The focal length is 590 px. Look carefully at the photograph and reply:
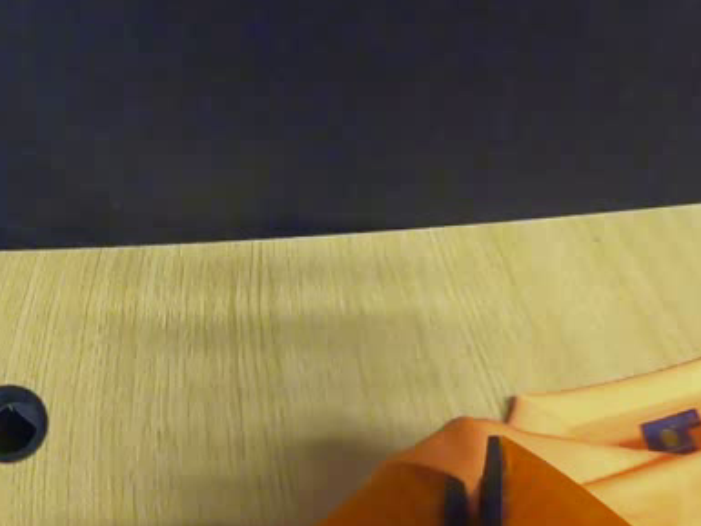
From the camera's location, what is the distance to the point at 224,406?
30.1 cm

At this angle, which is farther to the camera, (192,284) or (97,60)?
(192,284)

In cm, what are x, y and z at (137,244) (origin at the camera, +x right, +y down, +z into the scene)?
(-13.9, -1.0, 36.1)

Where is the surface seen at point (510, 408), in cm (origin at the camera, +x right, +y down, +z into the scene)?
(8.1, 8.9, 29.2)

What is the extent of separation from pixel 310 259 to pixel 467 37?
185 mm

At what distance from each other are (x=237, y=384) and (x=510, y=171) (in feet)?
0.700

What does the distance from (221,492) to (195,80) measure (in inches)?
8.83

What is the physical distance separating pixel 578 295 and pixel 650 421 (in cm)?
10.5

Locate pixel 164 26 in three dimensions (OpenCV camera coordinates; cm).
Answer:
(-8.7, -11.3, 22.9)

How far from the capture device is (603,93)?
0.288m

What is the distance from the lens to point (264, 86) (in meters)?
0.264

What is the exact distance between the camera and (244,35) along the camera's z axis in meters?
0.238

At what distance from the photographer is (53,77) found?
0.797ft

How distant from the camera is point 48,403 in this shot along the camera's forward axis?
0.979 ft

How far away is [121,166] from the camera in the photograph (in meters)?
0.299

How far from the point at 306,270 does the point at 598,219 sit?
8.28 inches

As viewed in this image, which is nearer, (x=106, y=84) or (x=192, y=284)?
(x=106, y=84)

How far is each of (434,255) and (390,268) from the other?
0.031 metres

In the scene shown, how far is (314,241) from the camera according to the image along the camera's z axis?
377mm

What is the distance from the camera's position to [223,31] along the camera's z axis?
0.771 feet
